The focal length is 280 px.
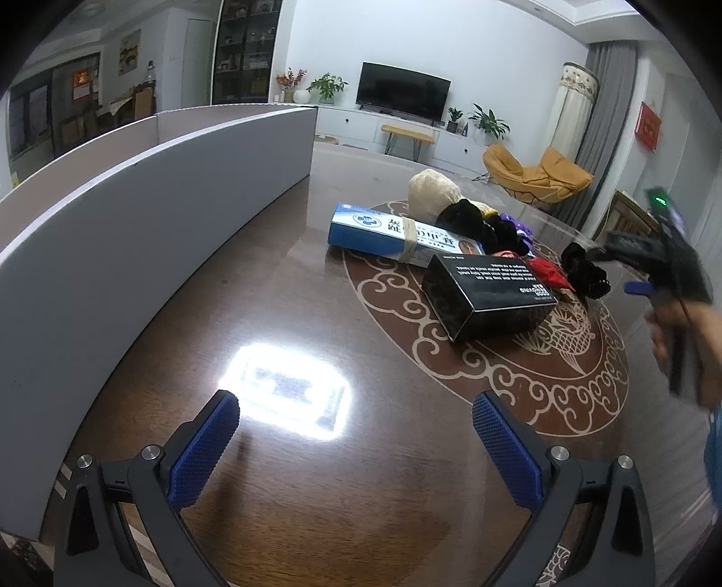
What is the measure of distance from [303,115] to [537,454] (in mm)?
343

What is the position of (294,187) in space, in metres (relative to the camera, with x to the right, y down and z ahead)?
(-0.073, -0.153, 0.311)

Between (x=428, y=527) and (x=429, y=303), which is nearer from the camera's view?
(x=428, y=527)

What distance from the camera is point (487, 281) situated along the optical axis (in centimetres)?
17.5

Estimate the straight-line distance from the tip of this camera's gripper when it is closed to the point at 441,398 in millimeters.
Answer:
53

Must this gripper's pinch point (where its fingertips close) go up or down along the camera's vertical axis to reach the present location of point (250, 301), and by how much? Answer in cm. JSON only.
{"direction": "up", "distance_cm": 4.2}

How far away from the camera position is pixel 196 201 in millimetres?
152

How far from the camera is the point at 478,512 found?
10.1cm

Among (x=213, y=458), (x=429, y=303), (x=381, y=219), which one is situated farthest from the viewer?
(x=381, y=219)

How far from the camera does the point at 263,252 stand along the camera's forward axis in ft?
0.693

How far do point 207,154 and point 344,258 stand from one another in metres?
0.133

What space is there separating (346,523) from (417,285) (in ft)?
0.558

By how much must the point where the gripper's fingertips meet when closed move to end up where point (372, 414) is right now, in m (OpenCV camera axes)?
(0.010, 0.017, 0.004)

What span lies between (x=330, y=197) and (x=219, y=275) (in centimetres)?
17.2

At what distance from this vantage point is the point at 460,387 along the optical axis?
15.3cm

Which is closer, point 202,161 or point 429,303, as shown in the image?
point 202,161

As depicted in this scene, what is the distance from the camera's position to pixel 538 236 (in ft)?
1.165

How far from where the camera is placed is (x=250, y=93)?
2258 mm

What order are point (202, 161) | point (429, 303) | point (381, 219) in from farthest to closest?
point (381, 219) → point (429, 303) → point (202, 161)

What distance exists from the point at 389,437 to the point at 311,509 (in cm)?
5.2

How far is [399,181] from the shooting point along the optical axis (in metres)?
0.382

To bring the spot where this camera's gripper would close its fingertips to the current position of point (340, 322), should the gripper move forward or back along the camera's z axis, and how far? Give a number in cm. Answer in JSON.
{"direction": "forward", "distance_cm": 4.4}

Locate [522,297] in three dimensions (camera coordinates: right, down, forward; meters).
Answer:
(0.119, -0.011, 0.171)

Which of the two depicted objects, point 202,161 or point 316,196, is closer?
point 202,161

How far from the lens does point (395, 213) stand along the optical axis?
0.979ft

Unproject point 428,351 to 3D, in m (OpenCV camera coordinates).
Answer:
(0.047, 0.024, 0.168)

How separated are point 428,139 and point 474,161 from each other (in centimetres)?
54.4
